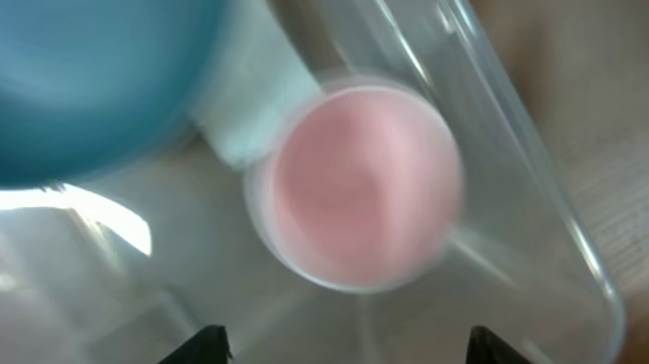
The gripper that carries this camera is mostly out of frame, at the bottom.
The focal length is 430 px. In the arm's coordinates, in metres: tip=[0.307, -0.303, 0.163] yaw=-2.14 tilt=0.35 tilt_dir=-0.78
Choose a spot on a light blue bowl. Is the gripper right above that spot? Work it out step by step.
Light blue bowl: pixel (73, 37)
Going straight down, the gripper lands at: (336, 273)
Gap right in the picture ≈ -0.135 m
Gap up in the picture ≈ 0.098 m
Picture right, in the arm's axes = (cos(yaw), sin(yaw)) = (cos(-2.14), sin(-2.14)) = (-0.539, -0.842)
Picture up, in the arm's axes = (-sin(yaw), cos(yaw)) = (0.842, -0.539)
Move = gap right × picture right + gap up × picture up = -0.135 × (-0.539, -0.842) + 0.098 × (0.842, -0.539) = (0.155, 0.061) m
Goal = tip + move = (0.307, -0.303) + (0.155, 0.061) = (0.462, -0.242) m
Length of the move = √(0.155² + 0.061²) = 0.167 m
Lined up (within 0.02 m)? 0.167 ≥ 0.02, so no
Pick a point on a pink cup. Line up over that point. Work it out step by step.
Pink cup: pixel (356, 186)
Going straight down, the gripper lands at: (336, 273)
Gap right in the picture ≈ 0.007 m
Gap up in the picture ≈ 0.030 m
Picture right, in the arm's axes = (cos(yaw), sin(yaw)) = (cos(-2.14), sin(-2.14)) = (-0.539, -0.842)
Picture up, in the arm's axes = (-sin(yaw), cos(yaw)) = (0.842, -0.539)
Move = gap right × picture right + gap up × picture up = 0.007 × (-0.539, -0.842) + 0.030 × (0.842, -0.539) = (0.021, -0.022) m
Goal = tip + move = (0.307, -0.303) + (0.021, -0.022) = (0.328, -0.325) m
Length of the move = √(0.021² + (-0.022)²) = 0.030 m
Lined up already (within 0.02 m)? 0.030 ≥ 0.02, so no
